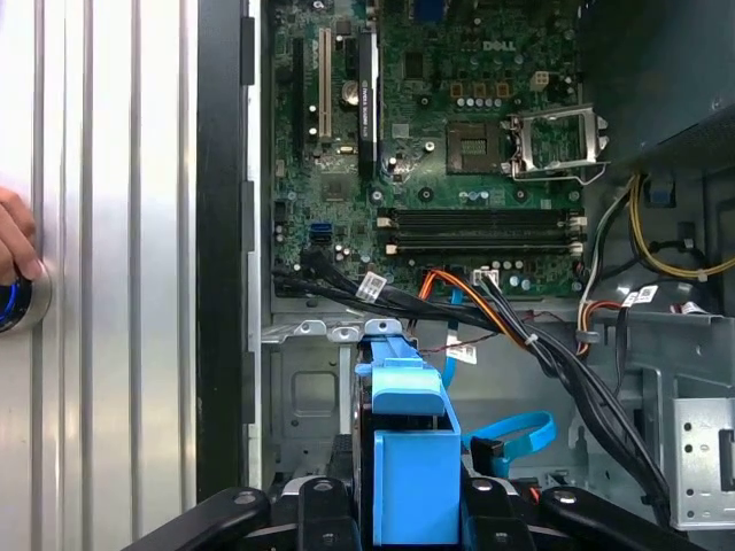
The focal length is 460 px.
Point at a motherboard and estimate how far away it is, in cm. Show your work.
Position in the image: (407, 98)
Edge pixels: (275, 149), (586, 149)
Apparent size = 586 - 275 = 311 px
Real size: about 24.2 cm
Depth = focal length * real size / apparent size = 460 * 24.2 / 311 = 35.8 cm
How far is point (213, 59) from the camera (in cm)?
20.0
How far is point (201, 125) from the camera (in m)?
0.198
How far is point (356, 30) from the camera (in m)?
0.361
